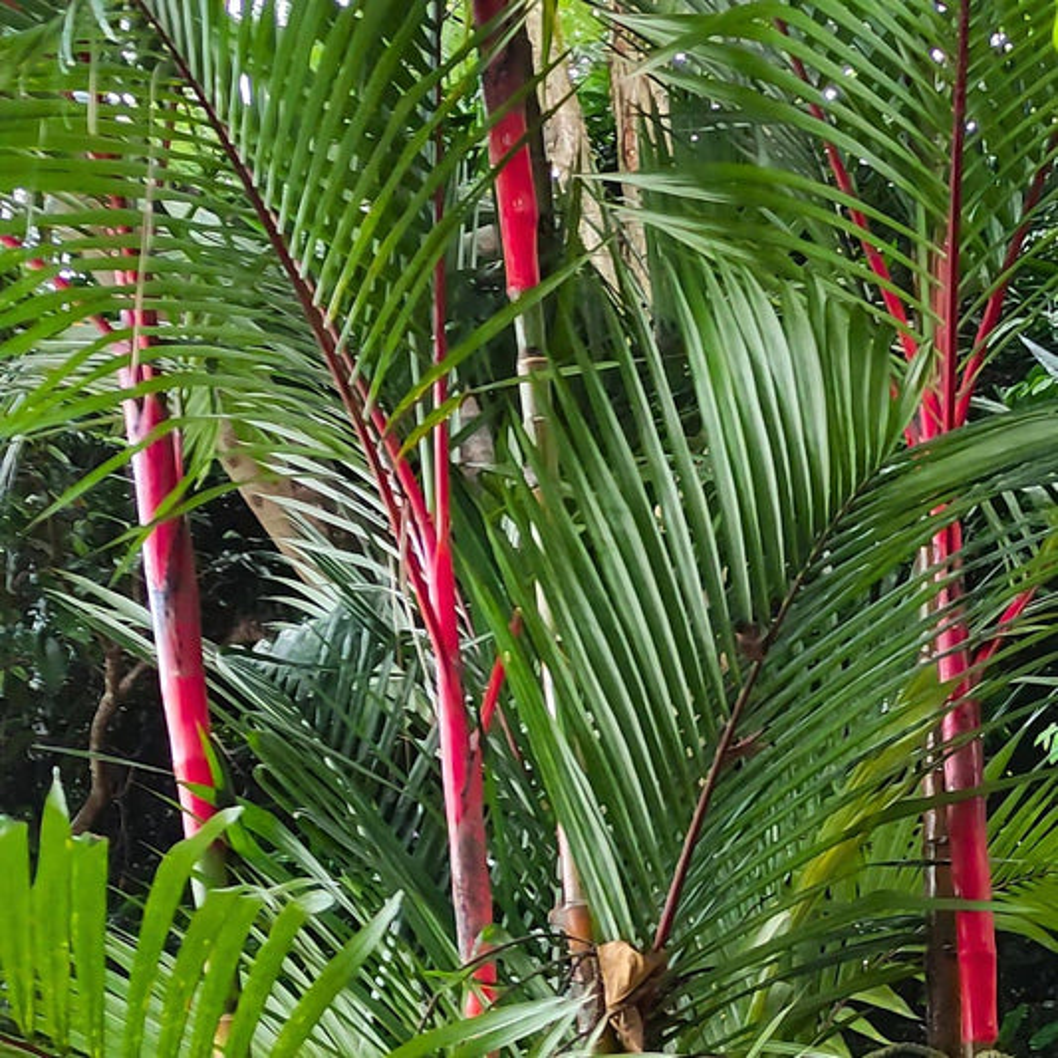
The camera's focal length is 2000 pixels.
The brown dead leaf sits 2.69 m from the camera.
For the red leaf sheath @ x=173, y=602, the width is 0.08 m.
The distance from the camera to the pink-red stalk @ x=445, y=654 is 3.04 m.
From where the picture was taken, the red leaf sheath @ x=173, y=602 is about 3.38 m away.
